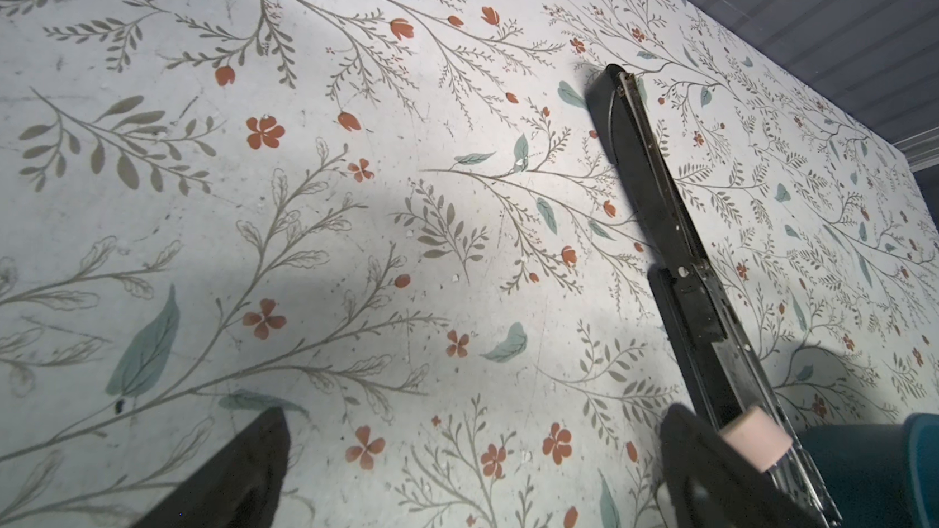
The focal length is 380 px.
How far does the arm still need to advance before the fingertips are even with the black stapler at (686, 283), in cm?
13.0
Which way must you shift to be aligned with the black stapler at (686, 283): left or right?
right
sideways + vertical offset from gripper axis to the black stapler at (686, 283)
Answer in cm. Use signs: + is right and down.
[13.6, 5.7]
